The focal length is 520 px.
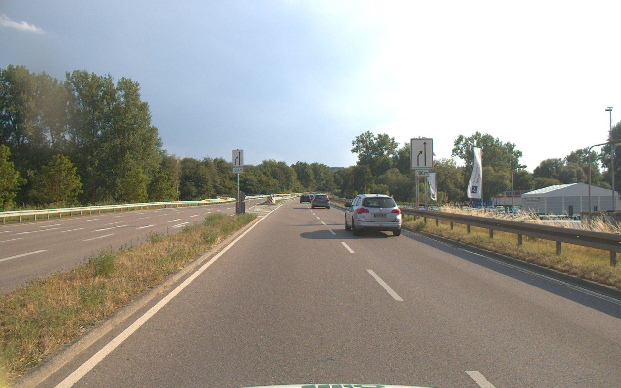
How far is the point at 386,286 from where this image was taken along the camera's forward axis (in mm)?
8547

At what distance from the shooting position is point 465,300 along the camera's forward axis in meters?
7.54

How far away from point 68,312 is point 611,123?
47.1m

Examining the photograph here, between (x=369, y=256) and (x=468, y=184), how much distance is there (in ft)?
105

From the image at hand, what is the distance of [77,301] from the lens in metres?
6.55

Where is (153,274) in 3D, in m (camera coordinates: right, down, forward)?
(-2.74, 1.35, 8.86)

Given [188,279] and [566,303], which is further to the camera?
[188,279]

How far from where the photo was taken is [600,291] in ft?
27.3

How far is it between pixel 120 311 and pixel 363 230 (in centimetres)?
1303

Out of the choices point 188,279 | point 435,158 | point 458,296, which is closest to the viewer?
point 458,296

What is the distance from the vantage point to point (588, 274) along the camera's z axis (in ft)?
30.0

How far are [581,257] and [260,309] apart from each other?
24.5ft

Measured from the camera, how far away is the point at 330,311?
22.5ft

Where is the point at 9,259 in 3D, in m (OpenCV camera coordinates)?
(-7.64, 1.64, 13.02)

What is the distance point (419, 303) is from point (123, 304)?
3993 mm

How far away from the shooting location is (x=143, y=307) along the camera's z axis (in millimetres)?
6877

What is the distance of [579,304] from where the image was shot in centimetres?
743

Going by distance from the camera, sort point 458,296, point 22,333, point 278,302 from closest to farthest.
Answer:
point 22,333
point 278,302
point 458,296

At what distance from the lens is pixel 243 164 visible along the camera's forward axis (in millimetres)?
28767

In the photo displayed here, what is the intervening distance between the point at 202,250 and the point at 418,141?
18.8 m

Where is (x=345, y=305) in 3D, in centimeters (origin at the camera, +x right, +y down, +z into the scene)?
(42, 150, 721)

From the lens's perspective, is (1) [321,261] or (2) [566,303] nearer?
(2) [566,303]

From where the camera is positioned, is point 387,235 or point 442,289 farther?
point 387,235
